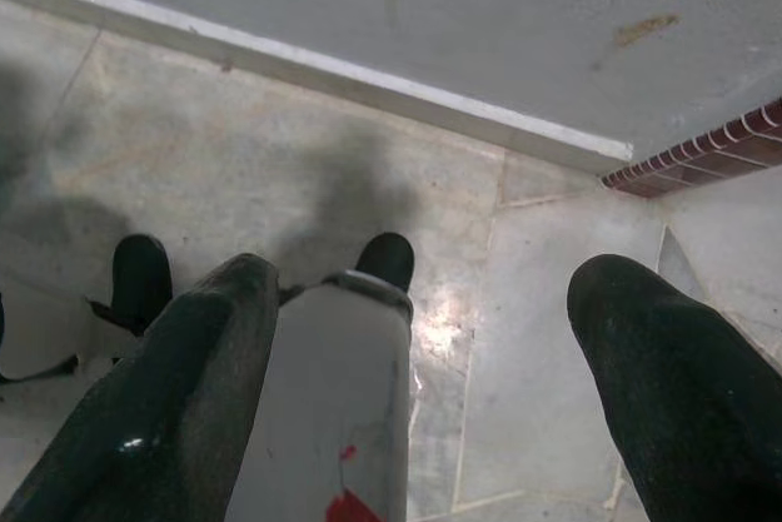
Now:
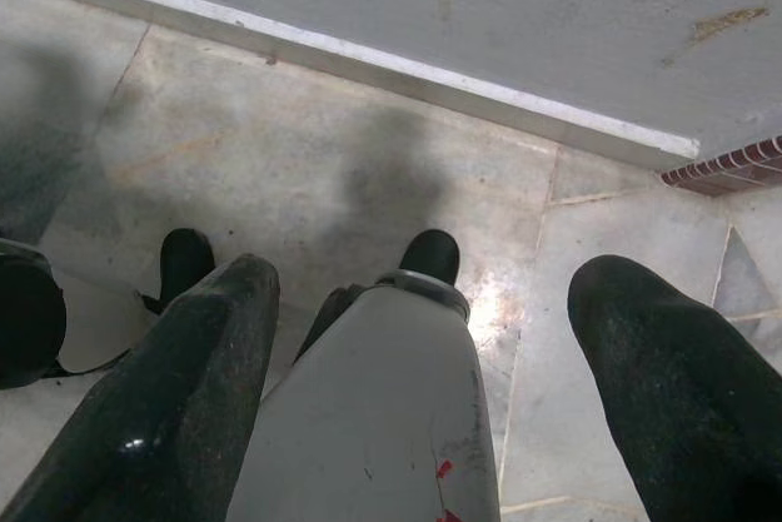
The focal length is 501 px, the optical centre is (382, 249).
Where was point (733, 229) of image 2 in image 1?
[668, 229]
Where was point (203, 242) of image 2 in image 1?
[158, 248]
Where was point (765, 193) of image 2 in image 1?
[693, 194]
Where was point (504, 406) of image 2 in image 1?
[460, 404]
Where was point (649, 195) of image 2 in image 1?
[591, 198]
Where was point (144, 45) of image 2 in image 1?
[95, 51]
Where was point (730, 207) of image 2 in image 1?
[663, 207]
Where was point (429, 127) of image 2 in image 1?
[382, 133]
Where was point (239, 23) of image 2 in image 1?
[193, 29]
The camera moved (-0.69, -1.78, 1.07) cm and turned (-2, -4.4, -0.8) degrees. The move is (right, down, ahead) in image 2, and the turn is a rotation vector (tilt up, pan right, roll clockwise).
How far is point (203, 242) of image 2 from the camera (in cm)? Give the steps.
Match in image 1: (158, 248)
Lens distortion: small
With the camera's turn undone = (158, 248) rotated by (2, 4.4, 0.8) degrees = (203, 228)
Parallax in y = 228 - 242 = -14 px
Pixels from centre = 228 - 249 = -21 px
Depth = (focal length * move down - pixels from centre * move ahead) / parallax = (501 * (-1.78) - (-21) * 1.07) / (-14) = (-891.78 - (-22.47)) / (-14) = -869.31 / (-14) = 62.1 cm
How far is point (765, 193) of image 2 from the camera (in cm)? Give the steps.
Match in image 1: (693, 194)
Lens distortion: small
With the camera's turn undone = (693, 194) rotated by (2, 4.4, 0.8) degrees = (752, 178)
Parallax in y = 178 - 193 = -15 px
Pixels from centre = 178 - 249 = -71 px
Depth = (focal length * move down - pixels from centre * move ahead) / parallax = (501 * (-1.78) - (-71) * 1.07) / (-15) = (-891.78 - (-75.97)) / (-15) = -815.81 / (-15) = 54.4 cm
